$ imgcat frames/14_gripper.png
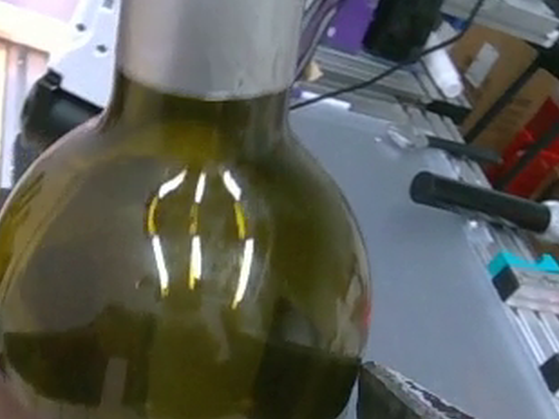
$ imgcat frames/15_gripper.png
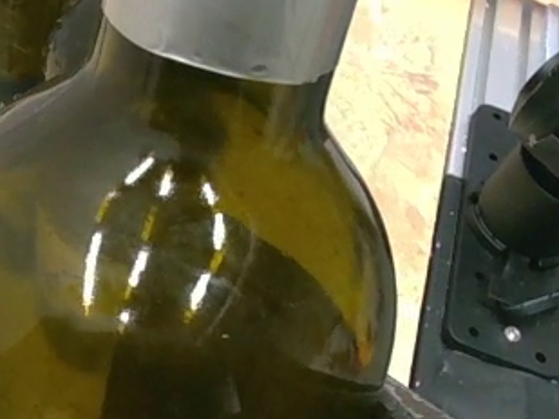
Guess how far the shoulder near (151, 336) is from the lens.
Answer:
0.094 meters
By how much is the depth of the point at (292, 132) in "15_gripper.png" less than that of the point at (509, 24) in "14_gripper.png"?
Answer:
1.313 meters
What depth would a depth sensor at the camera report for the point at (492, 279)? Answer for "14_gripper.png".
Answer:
0.839 meters
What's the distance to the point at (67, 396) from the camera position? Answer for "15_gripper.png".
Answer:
0.096 meters
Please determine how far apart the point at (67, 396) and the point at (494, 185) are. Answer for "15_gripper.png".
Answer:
0.421 meters
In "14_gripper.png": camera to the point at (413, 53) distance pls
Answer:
1.092 meters
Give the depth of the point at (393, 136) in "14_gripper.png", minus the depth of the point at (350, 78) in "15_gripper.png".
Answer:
0.409 meters
